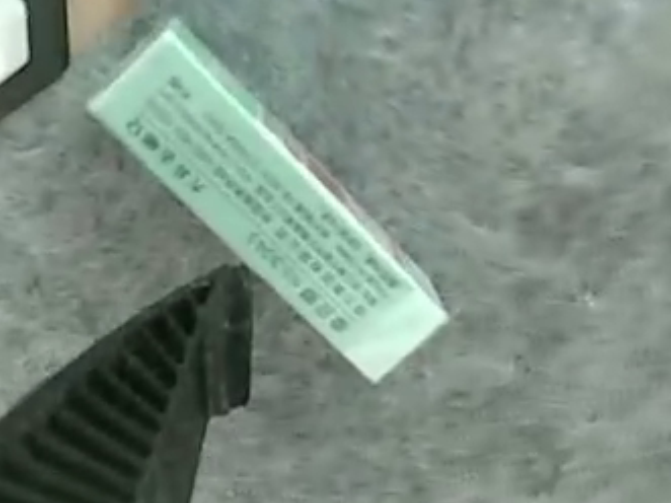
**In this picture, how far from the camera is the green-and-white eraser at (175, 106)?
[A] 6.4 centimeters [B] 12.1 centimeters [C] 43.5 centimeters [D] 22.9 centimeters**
B

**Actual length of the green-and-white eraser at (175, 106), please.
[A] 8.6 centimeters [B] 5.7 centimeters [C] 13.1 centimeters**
B

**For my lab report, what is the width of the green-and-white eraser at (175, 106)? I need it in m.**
0.017 meters

